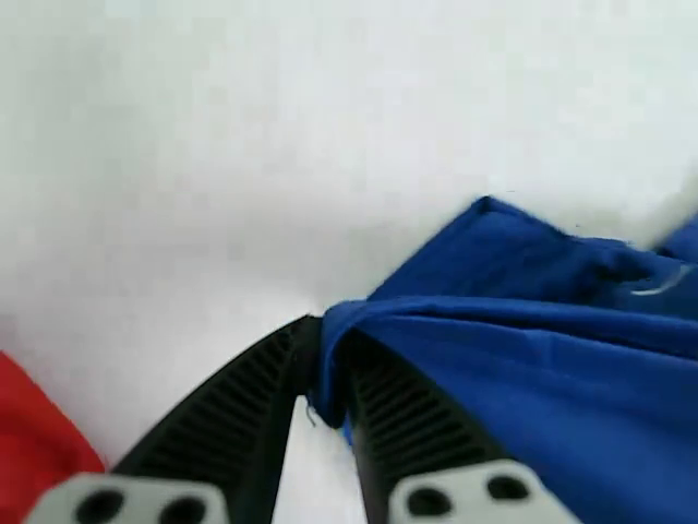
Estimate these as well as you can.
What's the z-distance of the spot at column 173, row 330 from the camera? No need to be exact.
230 mm or so.
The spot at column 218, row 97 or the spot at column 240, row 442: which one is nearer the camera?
It's the spot at column 240, row 442.
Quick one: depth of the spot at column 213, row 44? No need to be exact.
That's 235 mm.
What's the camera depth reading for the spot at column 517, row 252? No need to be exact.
Roughly 196 mm from the viewpoint.
